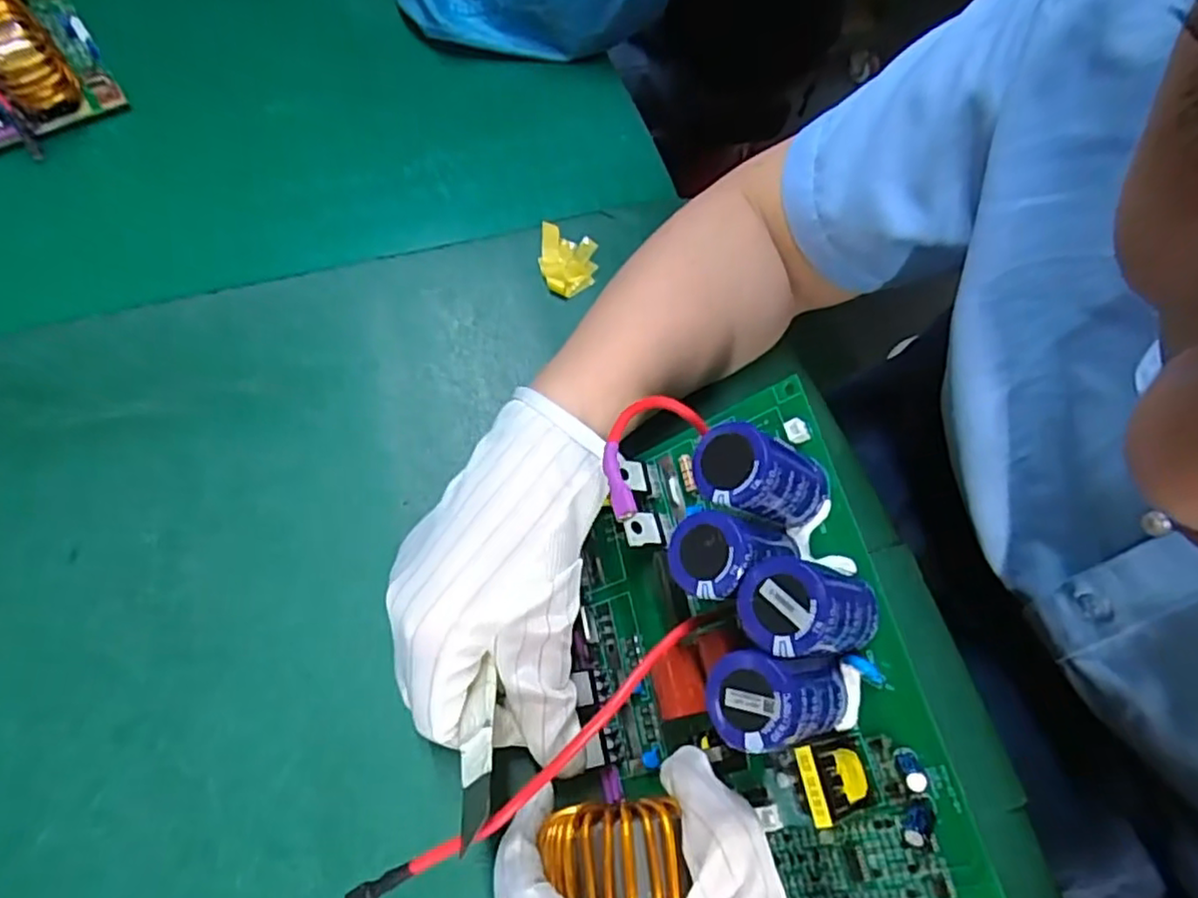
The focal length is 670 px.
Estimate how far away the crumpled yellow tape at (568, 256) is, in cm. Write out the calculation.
Endpoints: (555, 223), (555, 294)
Physical span: about 4.4 cm
Span in the image = 294 - 223 = 71 px
Depth = focal length * physical span / span in the image = 670 * 4.4 / 71 = 41.5 cm
